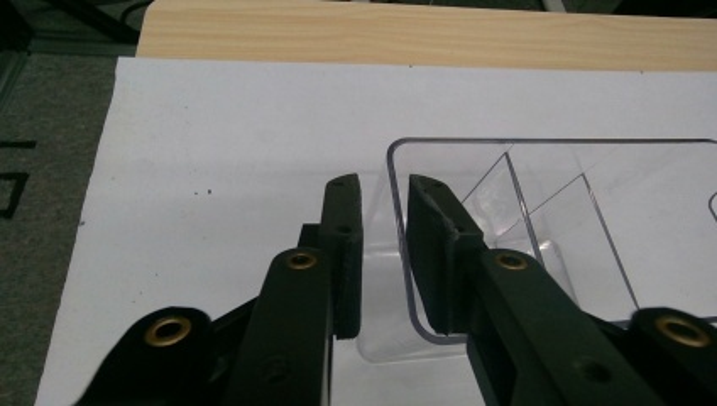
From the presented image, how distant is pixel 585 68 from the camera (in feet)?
1.059

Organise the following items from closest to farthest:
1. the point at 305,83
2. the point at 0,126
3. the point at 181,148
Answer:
the point at 181,148 → the point at 305,83 → the point at 0,126

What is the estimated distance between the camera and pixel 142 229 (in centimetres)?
19.7

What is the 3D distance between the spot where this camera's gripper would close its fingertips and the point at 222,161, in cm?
14.5

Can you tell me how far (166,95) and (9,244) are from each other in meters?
0.866

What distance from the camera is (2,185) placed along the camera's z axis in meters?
0.852

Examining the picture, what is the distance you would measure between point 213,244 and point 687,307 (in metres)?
0.275

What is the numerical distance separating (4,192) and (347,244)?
1.120 metres

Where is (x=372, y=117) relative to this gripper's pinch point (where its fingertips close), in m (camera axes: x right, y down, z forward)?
(0.000, -0.065, 0.133)

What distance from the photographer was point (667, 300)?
215 mm

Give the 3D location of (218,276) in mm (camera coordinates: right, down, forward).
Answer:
(-73, 38, 191)

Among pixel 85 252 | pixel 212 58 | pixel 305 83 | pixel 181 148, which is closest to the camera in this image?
pixel 85 252

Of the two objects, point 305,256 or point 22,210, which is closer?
point 305,256

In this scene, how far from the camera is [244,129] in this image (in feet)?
0.763

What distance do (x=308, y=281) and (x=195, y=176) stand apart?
17.2cm

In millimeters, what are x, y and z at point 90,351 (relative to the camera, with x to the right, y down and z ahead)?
(-125, 69, 170)

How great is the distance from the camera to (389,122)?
247mm

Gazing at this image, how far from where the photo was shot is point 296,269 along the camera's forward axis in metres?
0.073

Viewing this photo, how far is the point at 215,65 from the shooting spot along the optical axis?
250mm

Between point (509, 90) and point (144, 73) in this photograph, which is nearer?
point (144, 73)

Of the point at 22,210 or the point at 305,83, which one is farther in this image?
the point at 22,210

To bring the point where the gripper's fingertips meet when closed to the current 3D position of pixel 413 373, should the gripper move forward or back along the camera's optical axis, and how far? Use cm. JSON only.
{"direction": "forward", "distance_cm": 6.8}

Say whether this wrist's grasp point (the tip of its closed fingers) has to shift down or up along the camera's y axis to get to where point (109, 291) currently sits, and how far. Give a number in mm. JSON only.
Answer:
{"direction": "down", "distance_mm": 37}

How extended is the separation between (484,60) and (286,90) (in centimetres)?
17.4

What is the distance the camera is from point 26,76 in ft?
3.241

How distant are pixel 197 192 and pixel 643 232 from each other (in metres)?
0.278

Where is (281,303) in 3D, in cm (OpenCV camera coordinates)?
(-1.3, 1.7, 6.3)
